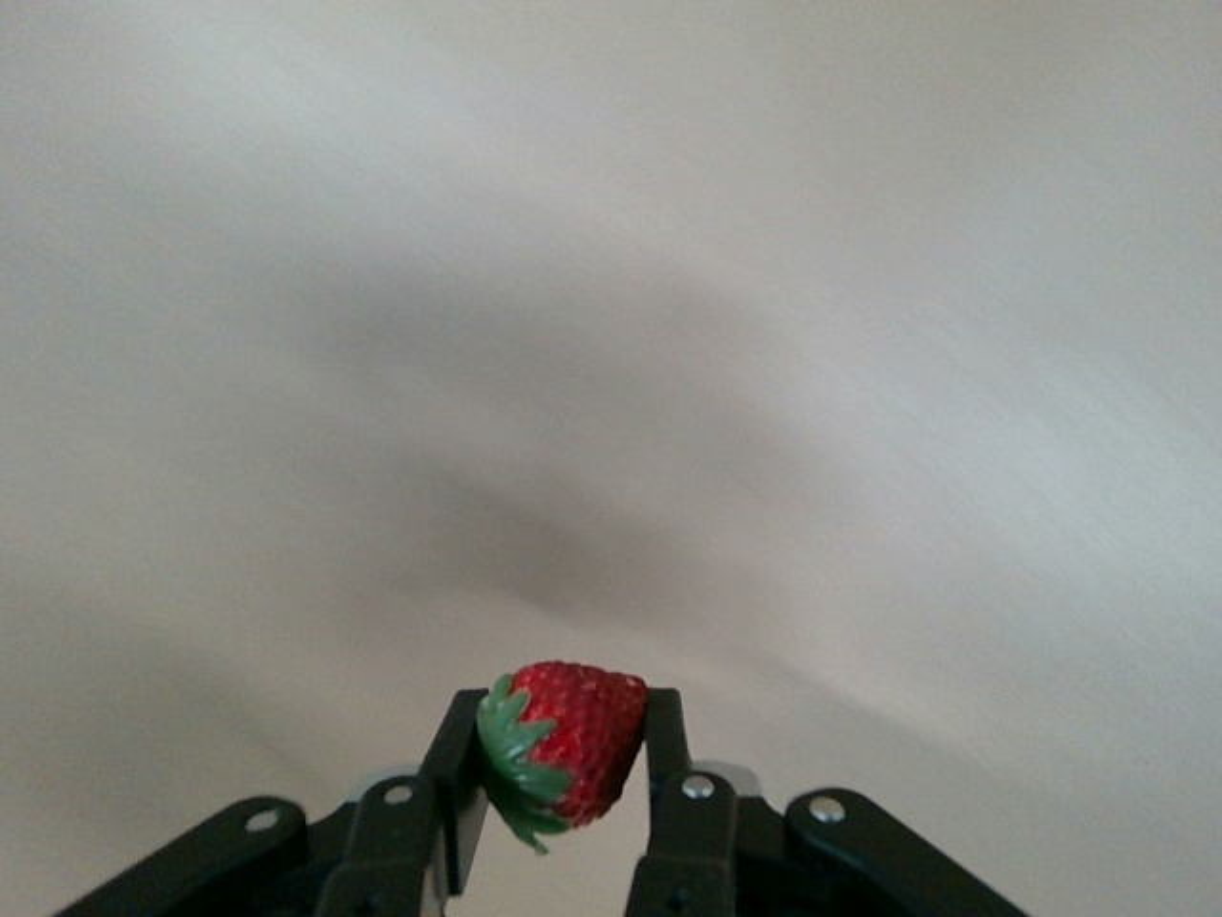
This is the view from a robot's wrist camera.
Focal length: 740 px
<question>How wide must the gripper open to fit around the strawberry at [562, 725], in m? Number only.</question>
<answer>0.028</answer>
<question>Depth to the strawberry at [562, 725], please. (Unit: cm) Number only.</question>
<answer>13.3</answer>
